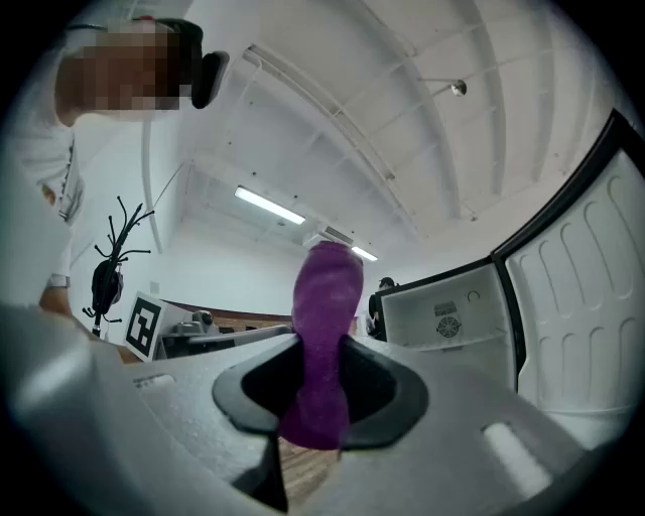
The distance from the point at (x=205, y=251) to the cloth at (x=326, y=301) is 12.4 feet.
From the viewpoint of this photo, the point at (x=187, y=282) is 8.0 feet away.
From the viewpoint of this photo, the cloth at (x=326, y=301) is 0.3 feet away.
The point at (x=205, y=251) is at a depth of 9.3 feet.
